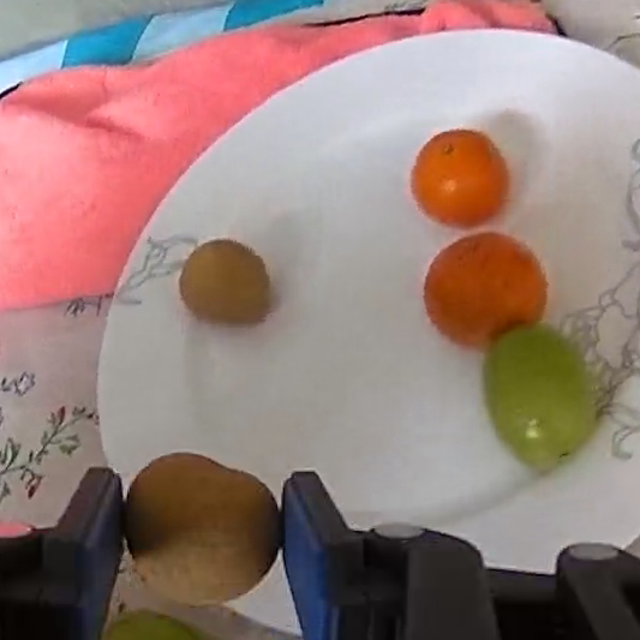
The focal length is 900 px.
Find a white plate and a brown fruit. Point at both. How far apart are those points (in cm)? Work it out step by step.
White plate: at (626, 197), depth ≈ 23.9 cm
Brown fruit: at (198, 522), depth ≈ 13.3 cm
Difference across the image ≈ 13.9 cm
Depth difference = 23.9 - 13.3 = 10.6 cm
Straight-line distance = √(difference across the image² + depth difference²) = √(13.9² + 10.6²) = 17.5 cm
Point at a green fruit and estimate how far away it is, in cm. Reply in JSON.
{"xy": [539, 393], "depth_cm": 20.3}
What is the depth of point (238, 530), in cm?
13.3
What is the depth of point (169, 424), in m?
0.278
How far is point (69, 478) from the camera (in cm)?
30.2
